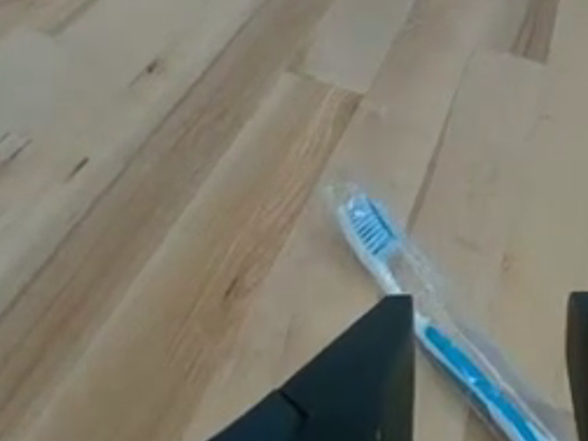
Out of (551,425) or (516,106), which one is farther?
(516,106)

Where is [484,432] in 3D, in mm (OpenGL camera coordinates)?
(65, -73, -257)

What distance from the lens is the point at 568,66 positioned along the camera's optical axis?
418mm

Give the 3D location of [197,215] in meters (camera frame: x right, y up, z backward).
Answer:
(-0.038, 0.002, -0.320)

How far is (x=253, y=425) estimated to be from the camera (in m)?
0.069

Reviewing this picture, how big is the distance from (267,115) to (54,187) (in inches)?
3.91

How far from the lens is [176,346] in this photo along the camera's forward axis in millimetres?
277

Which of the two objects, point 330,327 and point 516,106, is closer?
point 330,327

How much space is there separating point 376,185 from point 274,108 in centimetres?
6.8

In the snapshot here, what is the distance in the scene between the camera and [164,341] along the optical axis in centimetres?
27.8

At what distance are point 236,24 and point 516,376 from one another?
0.816 ft

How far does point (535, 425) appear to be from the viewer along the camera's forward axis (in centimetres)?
25.5

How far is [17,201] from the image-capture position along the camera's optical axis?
12.63 inches

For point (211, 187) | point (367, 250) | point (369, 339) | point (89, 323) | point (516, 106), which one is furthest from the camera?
point (516, 106)

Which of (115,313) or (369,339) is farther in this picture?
(115,313)

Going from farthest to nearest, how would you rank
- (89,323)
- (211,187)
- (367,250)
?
(211,187), (367,250), (89,323)

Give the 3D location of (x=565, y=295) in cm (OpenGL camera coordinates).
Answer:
(11.2, -3.1, -30.0)

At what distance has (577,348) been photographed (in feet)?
0.313

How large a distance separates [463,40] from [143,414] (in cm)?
27.9

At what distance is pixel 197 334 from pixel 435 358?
0.085 metres

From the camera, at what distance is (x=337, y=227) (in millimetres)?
320

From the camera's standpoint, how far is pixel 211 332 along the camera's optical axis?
0.922ft

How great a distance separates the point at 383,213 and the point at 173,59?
5.71 inches
